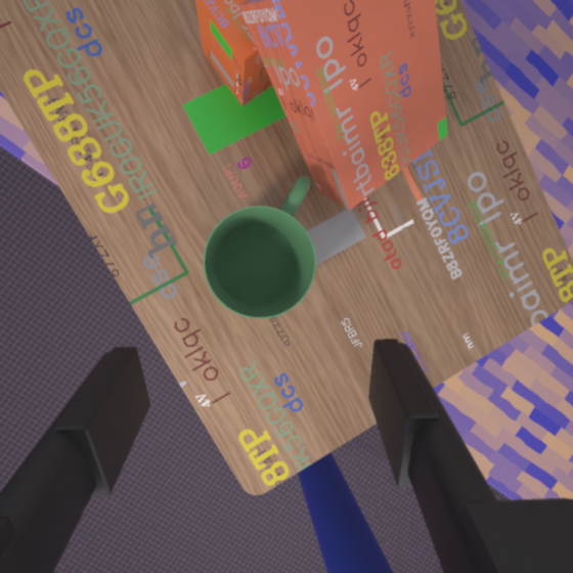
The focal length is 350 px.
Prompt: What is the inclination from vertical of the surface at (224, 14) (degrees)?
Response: 90 deg.

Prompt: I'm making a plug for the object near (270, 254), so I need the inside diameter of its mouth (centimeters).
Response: 7.2 cm.

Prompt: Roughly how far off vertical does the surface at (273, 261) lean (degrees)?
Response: 90 deg.

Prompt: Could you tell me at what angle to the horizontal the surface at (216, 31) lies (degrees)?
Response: 90 deg.

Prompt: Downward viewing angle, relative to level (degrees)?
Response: 81 deg.

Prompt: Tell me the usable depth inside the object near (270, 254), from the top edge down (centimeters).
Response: 6.5 cm.

